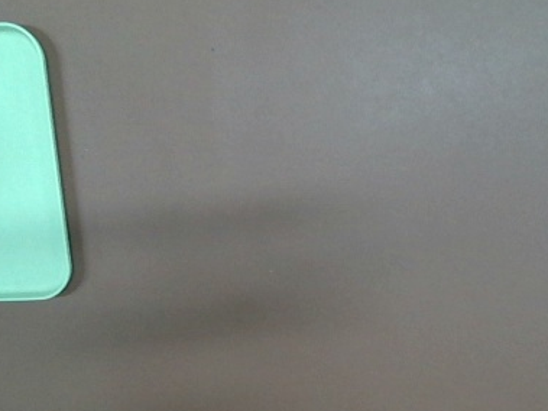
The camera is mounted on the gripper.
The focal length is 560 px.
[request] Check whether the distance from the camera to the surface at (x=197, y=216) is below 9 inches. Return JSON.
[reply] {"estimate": false}
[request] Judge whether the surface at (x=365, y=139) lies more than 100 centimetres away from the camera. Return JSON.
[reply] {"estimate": false}
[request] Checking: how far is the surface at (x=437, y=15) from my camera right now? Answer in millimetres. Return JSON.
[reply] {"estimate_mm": 510}
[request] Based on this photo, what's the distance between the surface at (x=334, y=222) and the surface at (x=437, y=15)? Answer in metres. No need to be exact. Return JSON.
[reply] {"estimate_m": 0.21}
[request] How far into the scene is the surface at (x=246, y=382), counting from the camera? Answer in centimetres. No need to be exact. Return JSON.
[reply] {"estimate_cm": 57}
